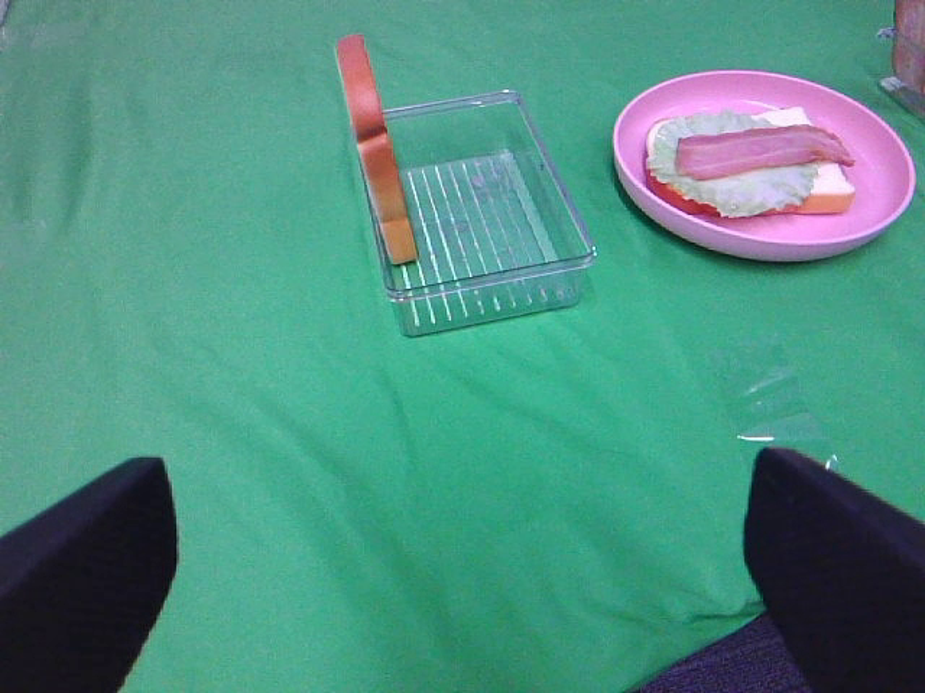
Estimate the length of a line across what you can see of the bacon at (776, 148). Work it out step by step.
Actual span ≈ 11.9 cm
Edges: (676, 159), (840, 142)
Span in the image = √((840 - 676)² + (159 - 142)²) = 165 px
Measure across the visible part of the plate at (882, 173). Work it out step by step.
Actual span ≈ 21.0 cm
Edges: (616, 166), (912, 166)
Span in the image = 912 - 616 = 296 px
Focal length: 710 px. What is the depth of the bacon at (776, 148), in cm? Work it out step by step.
Distance = focal length × actual span / span in the image = 710 × 11.9 / 165 = 51.2 cm
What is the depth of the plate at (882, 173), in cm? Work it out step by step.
Distance = focal length × actual span / span in the image = 710 × 21.0 / 296 = 50.4 cm
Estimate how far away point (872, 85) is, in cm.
62.9
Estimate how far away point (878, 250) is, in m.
0.498
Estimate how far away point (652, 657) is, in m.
0.334
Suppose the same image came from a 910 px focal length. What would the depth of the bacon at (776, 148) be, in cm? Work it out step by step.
Distance = focal length × actual span / span in the image = 910 × 11.9 / 165 = 65.6 cm
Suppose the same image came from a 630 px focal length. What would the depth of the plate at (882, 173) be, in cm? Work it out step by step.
Distance = focal length × actual span / span in the image = 630 × 21.0 / 296 = 44.7 cm
